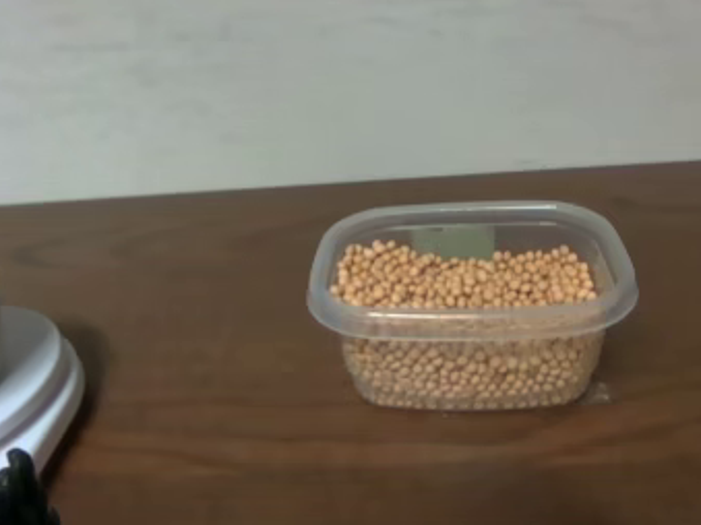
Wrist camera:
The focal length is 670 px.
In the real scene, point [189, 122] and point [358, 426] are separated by 36.7 cm, point to point.
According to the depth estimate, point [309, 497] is 31.2 cm from the camera.
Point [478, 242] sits 38.7 cm from the camera.
